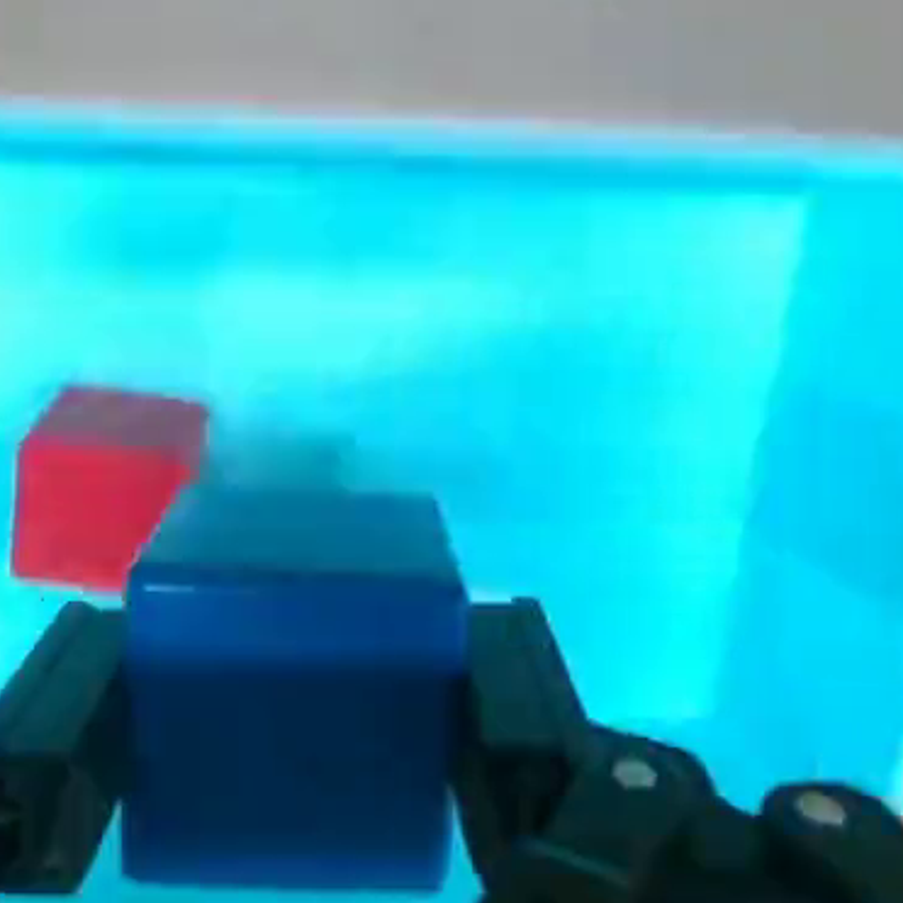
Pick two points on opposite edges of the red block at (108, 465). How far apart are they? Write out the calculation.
Physical span ≈ 6.2 cm
Edges: (92, 586), (119, 391)
Span in pixels = √((119 - 92)² + (586 - 391)²) = 197 px
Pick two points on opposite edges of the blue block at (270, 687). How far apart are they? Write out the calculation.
Physical span ≈ 4.2 cm
Edges: (132, 683), (453, 693)
Span in pixels = √((453 - 132)² + (693 - 683)²) = 321 px
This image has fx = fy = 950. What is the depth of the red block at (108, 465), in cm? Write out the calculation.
Distance from the camera = focal length · physical span / span in pixels = 950 · 6.2 / 197 = 29.9 cm
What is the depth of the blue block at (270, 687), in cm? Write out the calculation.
Distance from the camera = focal length · physical span / span in pixels = 950 · 4.2 / 321 = 12.4 cm
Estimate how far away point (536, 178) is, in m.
0.30
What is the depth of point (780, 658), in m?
0.32
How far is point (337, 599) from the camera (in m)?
0.12
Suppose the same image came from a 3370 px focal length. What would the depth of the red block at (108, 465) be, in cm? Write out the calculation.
Distance from the camera = focal length · physical span / span in pixels = 3370 · 6.2 / 197 = 106.1 cm
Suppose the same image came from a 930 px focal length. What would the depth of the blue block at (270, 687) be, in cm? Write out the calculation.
Distance from the camera = focal length · physical span / span in pixels = 930 · 4.2 / 321 = 12.2 cm
